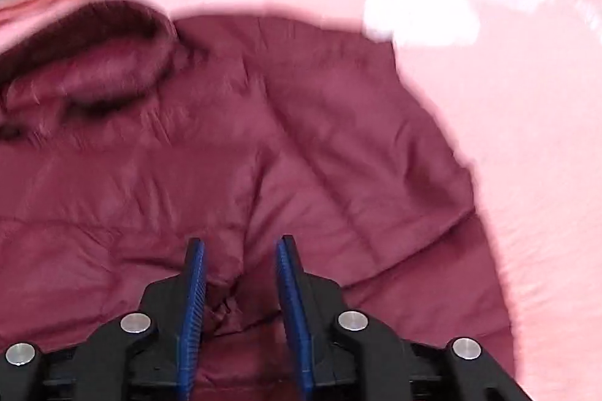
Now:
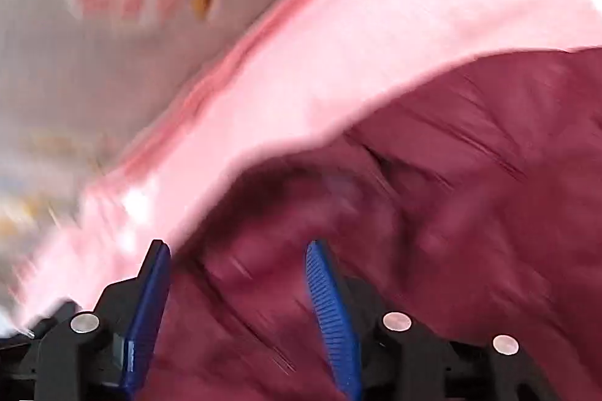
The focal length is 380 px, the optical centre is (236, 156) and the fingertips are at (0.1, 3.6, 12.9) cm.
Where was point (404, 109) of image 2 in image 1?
[210, 20]
